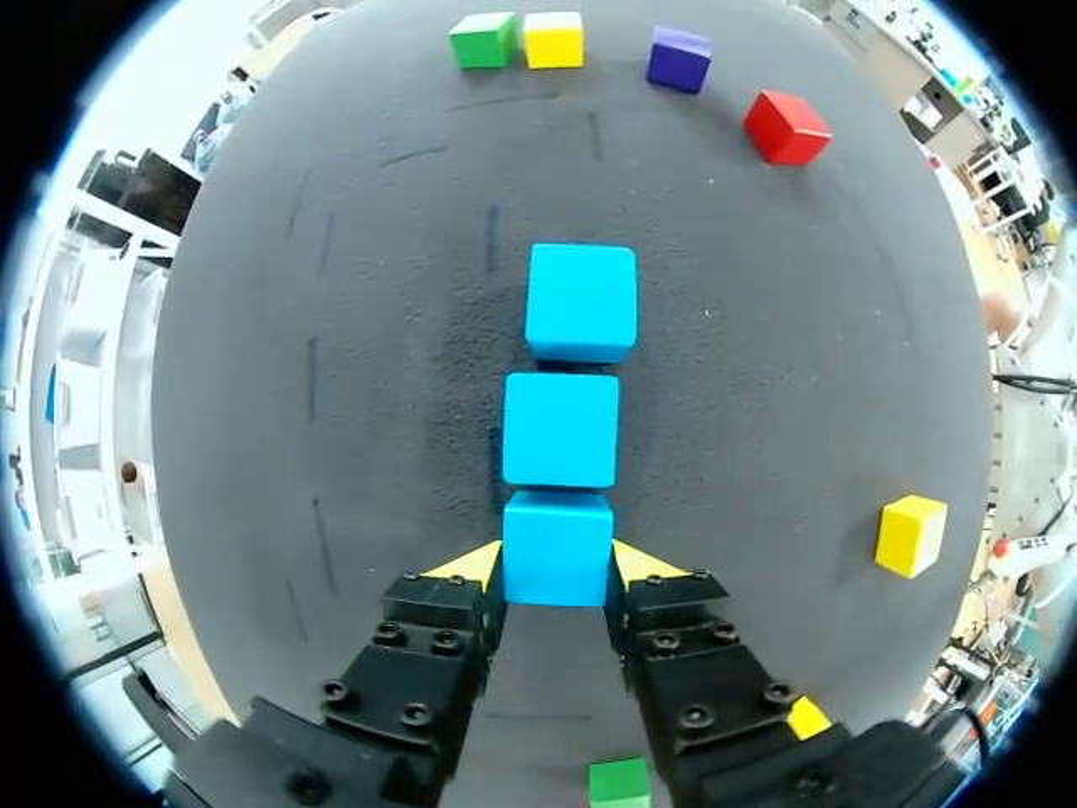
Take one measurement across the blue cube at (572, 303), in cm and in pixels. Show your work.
Actual size ≈ 3.0 cm
Opposite edges: (527, 303), (636, 303)
Apparent size = 636 − 527 = 109 px
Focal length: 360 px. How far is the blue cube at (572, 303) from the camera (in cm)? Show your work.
Distance from the camera = focal length × actual size / apparent size = 360 × 3.0 / 109 = 9.9 cm
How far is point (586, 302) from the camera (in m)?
0.093
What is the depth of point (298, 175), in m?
0.134
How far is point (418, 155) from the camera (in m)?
0.129
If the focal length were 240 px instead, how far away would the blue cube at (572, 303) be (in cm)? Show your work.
Distance from the camera = focal length × actual size / apparent size = 240 × 3.0 / 109 = 6.6 cm
